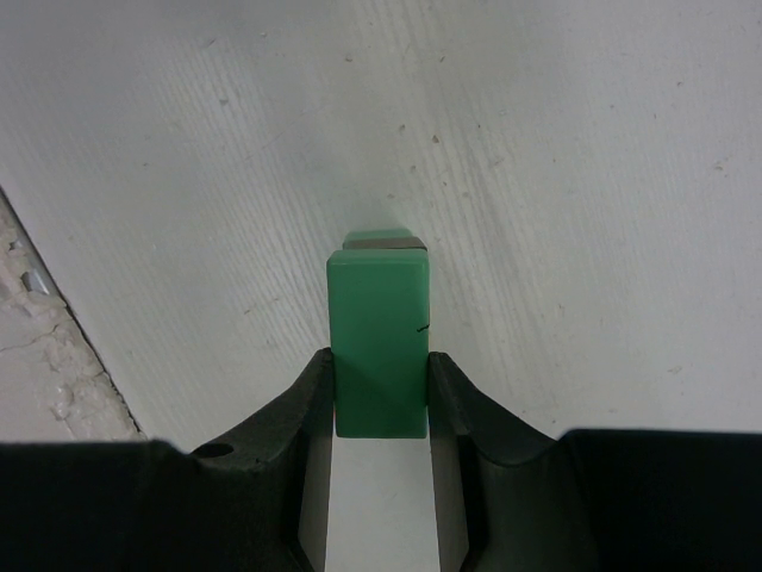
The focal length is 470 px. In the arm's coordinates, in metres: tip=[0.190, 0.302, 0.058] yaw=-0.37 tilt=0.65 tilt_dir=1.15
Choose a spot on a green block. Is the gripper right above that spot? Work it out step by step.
Green block: pixel (376, 285)
Going straight down, the gripper lands at: (386, 349)
Gap right in the picture ≈ -0.003 m
Gap up in the picture ≈ 0.022 m
Picture right, in the arm's axes = (cos(yaw), sin(yaw)) = (cos(-0.37), sin(-0.37)) = (0.932, -0.362)
Picture up, in the arm's axes = (-sin(yaw), cos(yaw)) = (0.362, 0.932)
Move = gap right × picture right + gap up × picture up = -0.003 × (0.932, -0.362) + 0.022 × (0.362, 0.932) = (0.005, 0.022) m
Goal = tip + move = (0.190, 0.302) + (0.005, 0.022) = (0.195, 0.324) m
Length of the move = √(0.005² + 0.022²) = 0.023 m
Lined up (within 0.02 m)? 0.023 ≥ 0.02, so no
